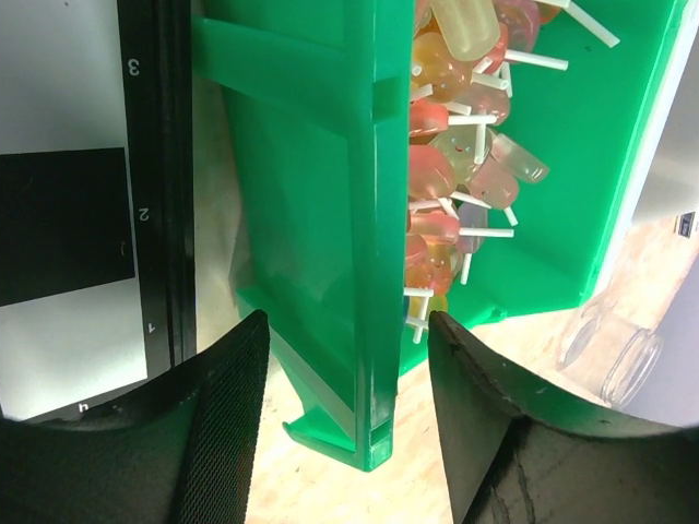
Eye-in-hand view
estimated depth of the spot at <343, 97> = 0.081 m
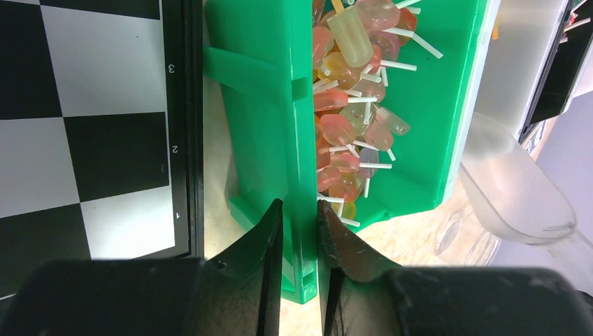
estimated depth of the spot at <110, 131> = 0.119 m
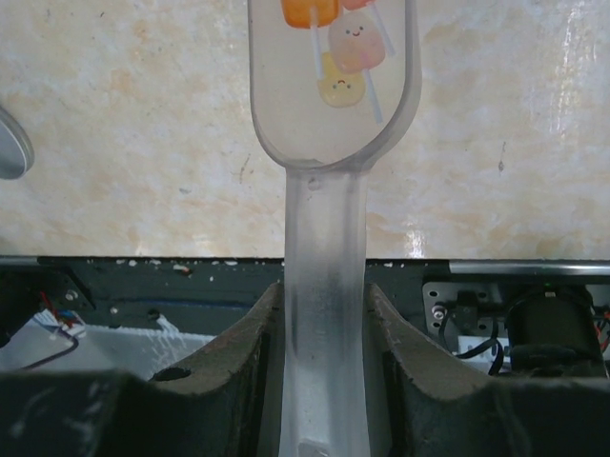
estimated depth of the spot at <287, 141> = 0.131 m
